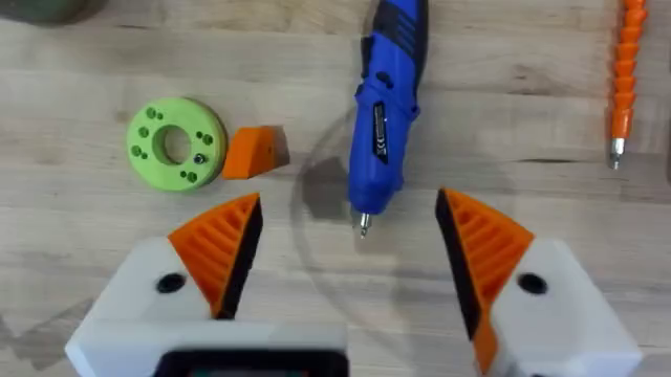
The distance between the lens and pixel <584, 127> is 13.7 in.
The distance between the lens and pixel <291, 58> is 14.0 in.
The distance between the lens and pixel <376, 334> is 15.2 in.
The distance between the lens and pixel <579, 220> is 14.1 in.
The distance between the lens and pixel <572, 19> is 13.3 in.
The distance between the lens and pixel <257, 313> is 15.4 in.
